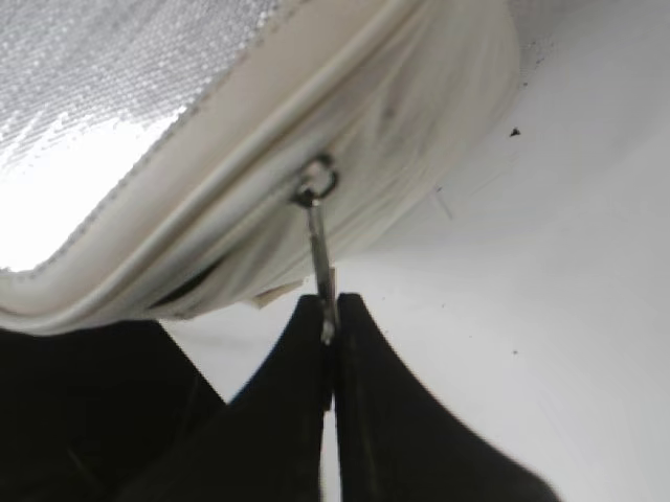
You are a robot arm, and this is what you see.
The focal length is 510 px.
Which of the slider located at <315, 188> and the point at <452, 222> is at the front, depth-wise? slider located at <315, 188>
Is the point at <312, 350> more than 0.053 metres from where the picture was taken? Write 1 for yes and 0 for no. 1
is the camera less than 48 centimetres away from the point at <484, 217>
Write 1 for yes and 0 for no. 1
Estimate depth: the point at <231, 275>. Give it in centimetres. 11.0
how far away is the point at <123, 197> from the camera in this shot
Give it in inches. 3.4
